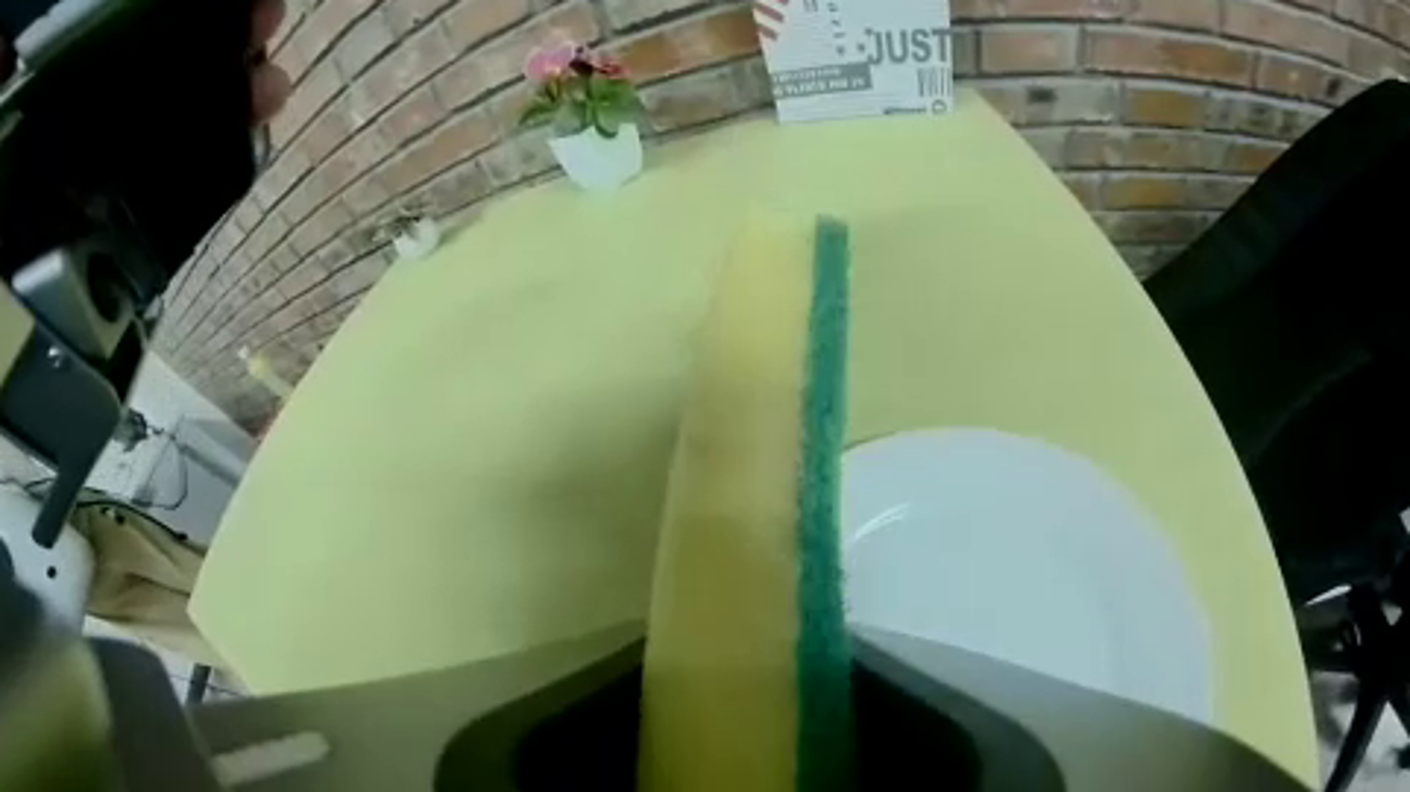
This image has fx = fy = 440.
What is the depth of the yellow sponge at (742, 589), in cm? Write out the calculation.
True span ≈ 4.1 cm
Edges: (653, 579), (840, 600)
Span in pixels = √((840 - 653)² + (600 - 579)²) = 188 px
Distance = focal length × true span / span in pixels = 440 × 4.1 / 188 = 9.6 cm
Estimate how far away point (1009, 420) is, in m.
0.162
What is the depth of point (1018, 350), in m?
0.180
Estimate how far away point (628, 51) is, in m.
0.384
